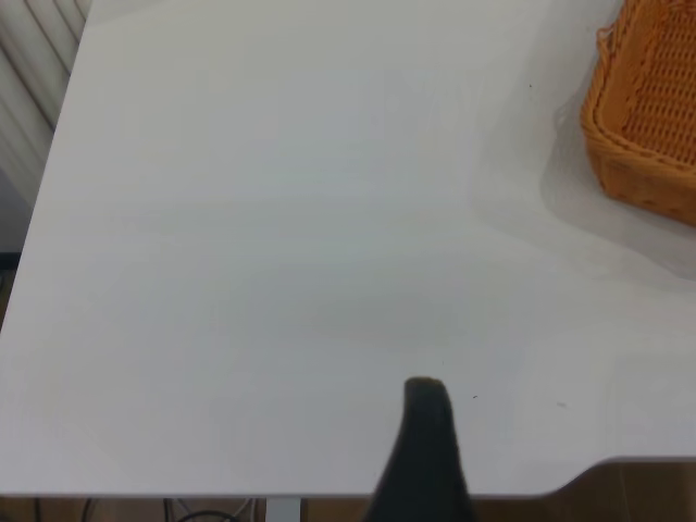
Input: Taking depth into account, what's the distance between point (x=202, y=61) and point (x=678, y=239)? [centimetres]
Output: 44.4 cm
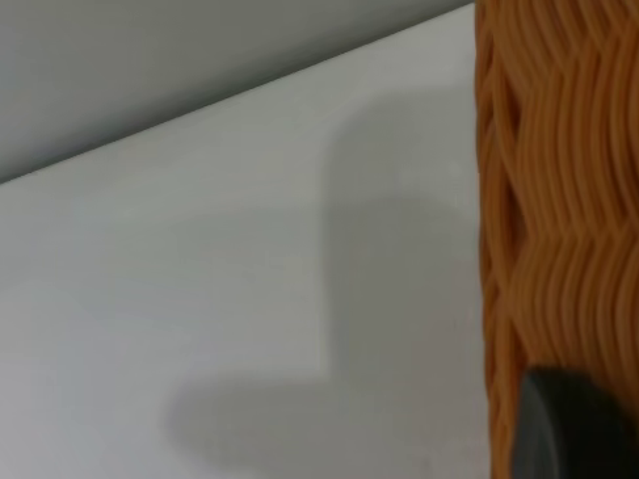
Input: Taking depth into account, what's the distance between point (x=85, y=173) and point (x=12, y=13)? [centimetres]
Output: 7.3 cm
